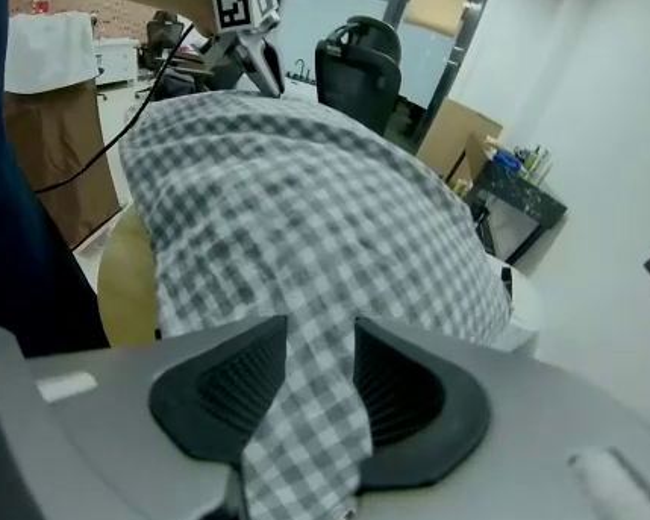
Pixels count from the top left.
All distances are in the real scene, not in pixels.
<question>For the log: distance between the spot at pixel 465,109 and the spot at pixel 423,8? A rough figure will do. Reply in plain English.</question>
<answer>Taking depth into account, the spot at pixel 465,109 and the spot at pixel 423,8 are 125 cm apart.</answer>
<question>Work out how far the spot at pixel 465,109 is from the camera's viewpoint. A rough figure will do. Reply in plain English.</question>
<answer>From the viewpoint of this photo, the spot at pixel 465,109 is 164 cm away.</answer>
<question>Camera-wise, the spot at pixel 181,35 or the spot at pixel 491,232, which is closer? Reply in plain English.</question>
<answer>Of the spot at pixel 181,35 and the spot at pixel 491,232, the one in front from the camera's view is the spot at pixel 491,232.</answer>
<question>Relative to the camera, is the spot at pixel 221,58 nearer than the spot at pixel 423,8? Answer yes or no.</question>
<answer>Yes</answer>
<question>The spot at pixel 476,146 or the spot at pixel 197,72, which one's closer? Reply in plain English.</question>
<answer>Between the spot at pixel 197,72 and the spot at pixel 476,146, the one that comes first in depth is the spot at pixel 197,72.</answer>
